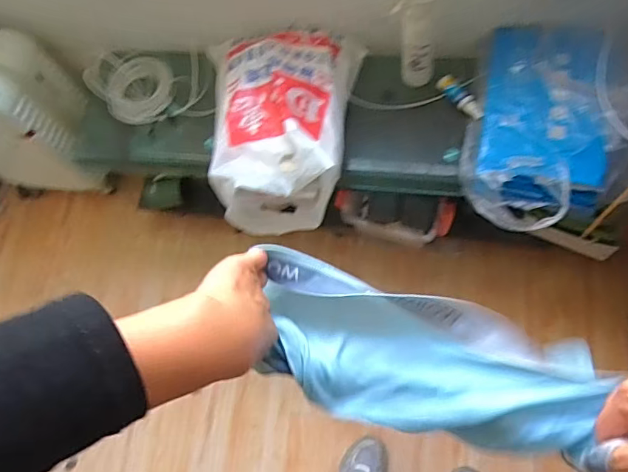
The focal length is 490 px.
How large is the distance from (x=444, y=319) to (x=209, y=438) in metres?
1.038

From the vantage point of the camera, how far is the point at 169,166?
4.214ft

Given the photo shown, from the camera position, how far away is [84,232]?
1482mm

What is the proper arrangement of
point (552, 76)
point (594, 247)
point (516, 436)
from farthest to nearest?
point (594, 247) → point (552, 76) → point (516, 436)

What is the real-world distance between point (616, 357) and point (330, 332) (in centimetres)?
109.4

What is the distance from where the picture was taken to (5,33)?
108.3 cm

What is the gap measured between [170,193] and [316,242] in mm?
424

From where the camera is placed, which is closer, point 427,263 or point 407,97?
point 407,97

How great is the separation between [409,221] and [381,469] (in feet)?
1.882

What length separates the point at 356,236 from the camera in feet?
4.426

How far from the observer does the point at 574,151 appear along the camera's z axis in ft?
2.855

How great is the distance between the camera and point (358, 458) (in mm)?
1119

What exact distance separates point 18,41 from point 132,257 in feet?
2.035

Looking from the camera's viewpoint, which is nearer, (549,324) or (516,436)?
(516,436)

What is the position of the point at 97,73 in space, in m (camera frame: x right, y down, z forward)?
(-0.490, -0.366, 1.101)

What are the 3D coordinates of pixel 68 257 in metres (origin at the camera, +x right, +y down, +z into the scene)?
(-0.736, 0.065, 1.463)

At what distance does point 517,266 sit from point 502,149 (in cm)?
44.9

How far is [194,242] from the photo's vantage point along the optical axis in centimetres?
142.0

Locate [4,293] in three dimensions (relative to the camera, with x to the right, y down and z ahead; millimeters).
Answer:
(-921, 171, 1450)

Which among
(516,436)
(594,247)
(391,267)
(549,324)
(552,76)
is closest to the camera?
(516,436)

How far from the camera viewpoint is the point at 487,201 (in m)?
0.888

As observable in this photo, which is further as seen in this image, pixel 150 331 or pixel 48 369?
pixel 150 331

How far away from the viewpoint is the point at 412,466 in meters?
1.129
